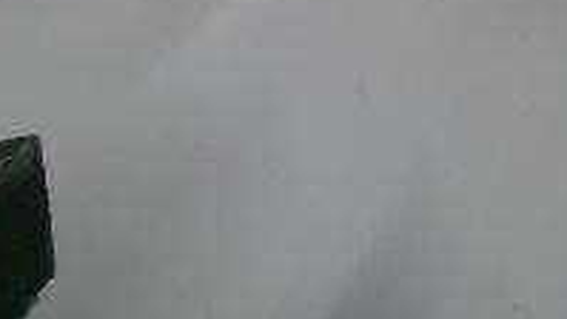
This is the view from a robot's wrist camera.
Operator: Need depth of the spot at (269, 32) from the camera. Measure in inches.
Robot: 8.9 in.
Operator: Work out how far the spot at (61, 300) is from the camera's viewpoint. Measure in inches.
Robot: 6.5 in.
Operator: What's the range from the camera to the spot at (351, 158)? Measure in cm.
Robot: 19.8 cm.
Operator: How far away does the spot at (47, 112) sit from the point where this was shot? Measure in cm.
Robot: 19.8 cm.
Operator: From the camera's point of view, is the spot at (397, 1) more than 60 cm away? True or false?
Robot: False.
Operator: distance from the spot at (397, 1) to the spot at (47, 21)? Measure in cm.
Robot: 13.3 cm.
